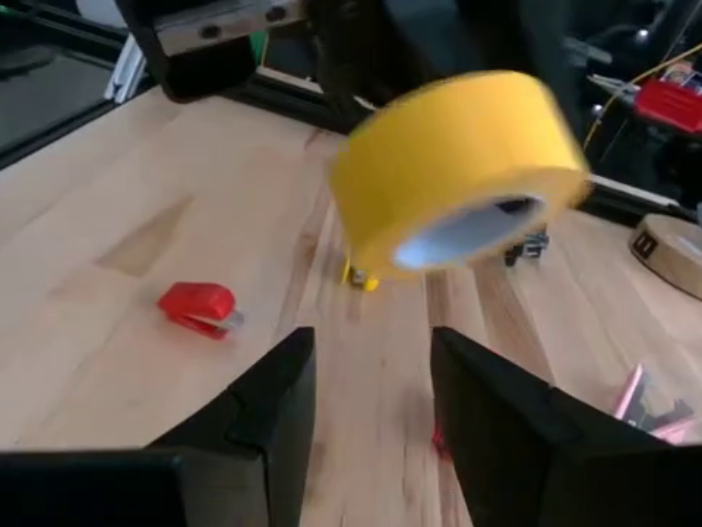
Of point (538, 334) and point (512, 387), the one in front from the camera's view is point (512, 387).
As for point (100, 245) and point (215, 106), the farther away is point (215, 106).
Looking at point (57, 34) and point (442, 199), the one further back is point (57, 34).
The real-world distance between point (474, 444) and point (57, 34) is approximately 0.699 meters.
